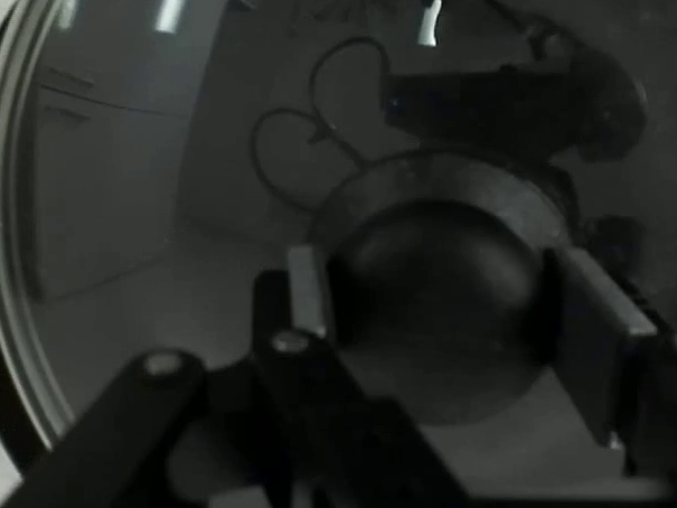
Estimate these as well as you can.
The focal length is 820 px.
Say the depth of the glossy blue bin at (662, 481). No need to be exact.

I can't find the glossy blue bin in this picture.

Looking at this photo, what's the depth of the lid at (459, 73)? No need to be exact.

19 centimetres

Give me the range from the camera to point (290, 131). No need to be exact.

20 centimetres

